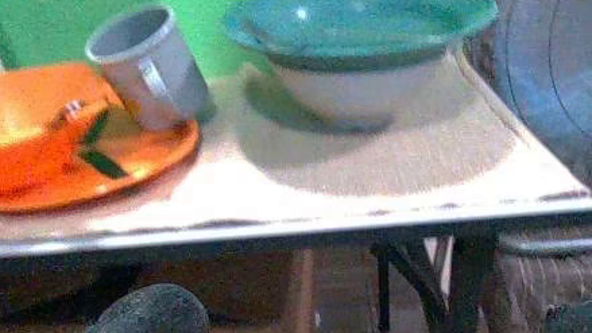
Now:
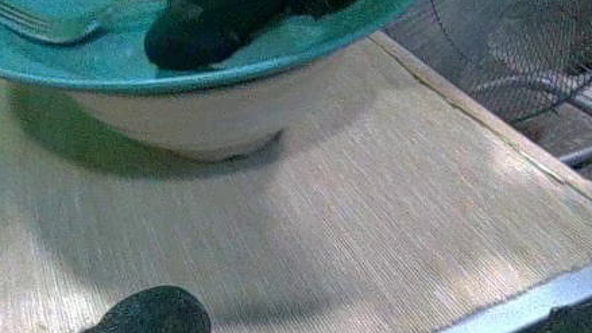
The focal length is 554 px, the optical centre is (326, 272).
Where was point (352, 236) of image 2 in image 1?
[402, 168]
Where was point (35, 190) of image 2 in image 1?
[246, 126]
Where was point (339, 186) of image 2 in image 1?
[408, 148]
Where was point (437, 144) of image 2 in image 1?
[480, 140]
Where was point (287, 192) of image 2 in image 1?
[377, 146]
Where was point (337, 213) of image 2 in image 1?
[400, 158]
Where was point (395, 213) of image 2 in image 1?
[433, 163]
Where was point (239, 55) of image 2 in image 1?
[366, 63]
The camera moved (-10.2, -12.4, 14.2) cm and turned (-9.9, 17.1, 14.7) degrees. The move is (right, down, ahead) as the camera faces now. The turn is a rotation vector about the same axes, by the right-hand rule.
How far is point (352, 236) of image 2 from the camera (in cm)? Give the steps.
In image 1: (402, 168)
Lens distortion: small
With the camera's turn undone = (402, 168) rotated by (9.9, -17.1, -14.7) degrees = (193, 68)
Shift in y = 68 - 236 = -168 px
Pixels from centre = 68 - 272 = -204 px
Depth = (focal length * move down - pixels from centre * move ahead) / shift = (554 * (-12.4) - (-204) * 14.2) / (-168) = (-6869.6 - (-2896.8)) / (-168) = -3972.8 / (-168) = 23.6 cm
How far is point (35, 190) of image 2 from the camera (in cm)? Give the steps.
In image 1: (246, 126)
Lens distortion: small
With the camera's turn undone = (246, 126) rotated by (9.9, -17.1, -14.7) degrees = (-3, 49)
Shift in y = 49 - 190 = -141 px
Pixels from centre = 49 - 272 = -223 px
Depth = (focal length * move down - pixels from centre * move ahead) / shift = (554 * (-12.4) - (-223) * 14.2) / (-141) = (-6869.6 - (-3166.6)) / (-141) = -3703 / (-141) = 26.3 cm
